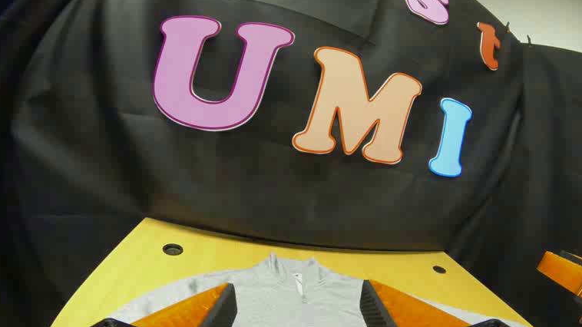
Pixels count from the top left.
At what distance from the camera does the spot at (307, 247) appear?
66.8 centimeters
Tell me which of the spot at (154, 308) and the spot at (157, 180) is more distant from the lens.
the spot at (157, 180)
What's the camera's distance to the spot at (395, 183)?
64.8 centimeters
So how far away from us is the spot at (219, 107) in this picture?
53.7 centimeters
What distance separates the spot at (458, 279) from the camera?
56.0 centimeters
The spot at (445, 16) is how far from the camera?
51.8 centimeters
